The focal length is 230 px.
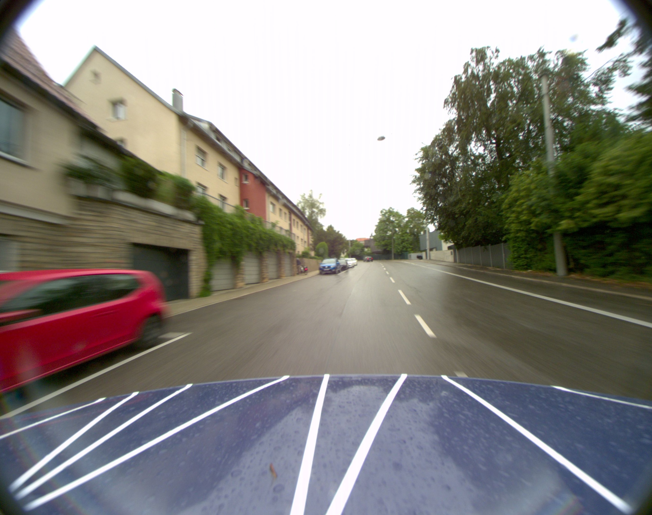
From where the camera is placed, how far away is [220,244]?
1065 cm

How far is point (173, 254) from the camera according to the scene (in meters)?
9.24

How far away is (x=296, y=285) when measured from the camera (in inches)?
567

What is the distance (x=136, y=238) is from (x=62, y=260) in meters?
1.69

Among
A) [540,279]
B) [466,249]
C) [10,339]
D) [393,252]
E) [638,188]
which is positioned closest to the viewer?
[10,339]

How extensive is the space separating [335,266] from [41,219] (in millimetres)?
18350

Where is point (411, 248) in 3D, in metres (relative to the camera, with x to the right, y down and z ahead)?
(22.45, -2.98, 61.00)

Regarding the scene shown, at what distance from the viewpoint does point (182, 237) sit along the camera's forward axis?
8.99m

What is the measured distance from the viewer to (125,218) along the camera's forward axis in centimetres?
700

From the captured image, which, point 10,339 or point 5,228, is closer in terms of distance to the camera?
point 10,339

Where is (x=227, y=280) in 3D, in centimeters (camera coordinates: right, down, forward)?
(-525, 105, 1199)

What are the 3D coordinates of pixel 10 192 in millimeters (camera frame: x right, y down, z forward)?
(-6741, -1425, 4873)

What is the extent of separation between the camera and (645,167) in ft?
22.1

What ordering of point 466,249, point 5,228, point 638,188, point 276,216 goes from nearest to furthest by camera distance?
1. point 5,228
2. point 638,188
3. point 466,249
4. point 276,216

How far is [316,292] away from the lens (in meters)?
11.5

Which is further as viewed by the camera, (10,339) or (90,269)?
(90,269)

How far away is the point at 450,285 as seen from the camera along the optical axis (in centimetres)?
1149

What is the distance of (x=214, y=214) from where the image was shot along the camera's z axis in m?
10.4

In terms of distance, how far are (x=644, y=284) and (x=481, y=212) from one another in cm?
987

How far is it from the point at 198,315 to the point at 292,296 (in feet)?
12.7

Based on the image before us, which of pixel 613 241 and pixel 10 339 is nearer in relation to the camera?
pixel 10 339

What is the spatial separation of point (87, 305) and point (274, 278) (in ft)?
46.4

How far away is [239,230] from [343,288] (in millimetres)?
6283
